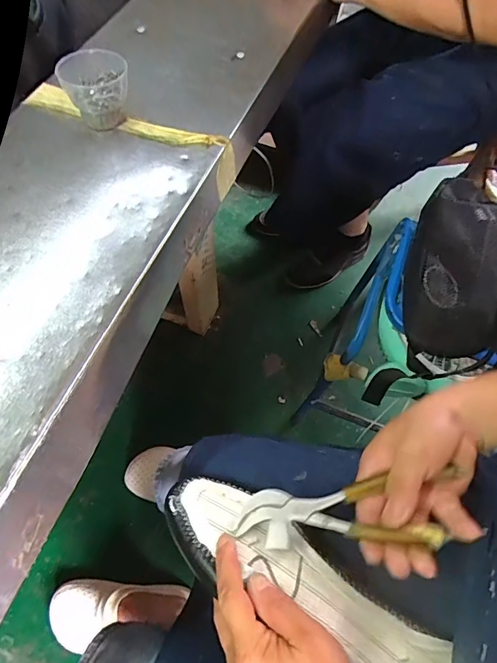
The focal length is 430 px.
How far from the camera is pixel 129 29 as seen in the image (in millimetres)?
525

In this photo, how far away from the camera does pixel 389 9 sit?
0.612m

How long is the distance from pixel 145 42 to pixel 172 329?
637mm

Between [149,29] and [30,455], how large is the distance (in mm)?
514

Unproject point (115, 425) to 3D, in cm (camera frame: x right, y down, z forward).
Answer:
(-29.4, 20.8, 94.3)

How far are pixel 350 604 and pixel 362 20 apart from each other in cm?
84.1

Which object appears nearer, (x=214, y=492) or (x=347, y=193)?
(x=214, y=492)

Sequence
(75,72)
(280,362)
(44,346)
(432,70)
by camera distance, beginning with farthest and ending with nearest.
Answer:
(280,362) → (432,70) → (75,72) → (44,346)

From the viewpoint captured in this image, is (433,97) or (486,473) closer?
(486,473)

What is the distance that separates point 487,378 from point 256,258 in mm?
900

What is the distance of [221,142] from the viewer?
423 mm

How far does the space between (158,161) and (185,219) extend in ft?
0.241

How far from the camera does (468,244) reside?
1.878 ft

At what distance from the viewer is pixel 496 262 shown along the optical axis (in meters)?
0.577

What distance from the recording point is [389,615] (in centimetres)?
34.6

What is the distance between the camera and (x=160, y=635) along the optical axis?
16.07 inches

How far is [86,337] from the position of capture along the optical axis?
32.4cm

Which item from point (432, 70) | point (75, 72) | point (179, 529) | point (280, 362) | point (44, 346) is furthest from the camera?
point (280, 362)

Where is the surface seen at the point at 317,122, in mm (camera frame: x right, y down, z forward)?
(127, -385, 786)

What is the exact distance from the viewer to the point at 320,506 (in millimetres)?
353

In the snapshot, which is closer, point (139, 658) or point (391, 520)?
point (391, 520)

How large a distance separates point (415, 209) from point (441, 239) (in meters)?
0.858

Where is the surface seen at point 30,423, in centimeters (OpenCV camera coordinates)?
(-14.9, 6.3, 29.1)
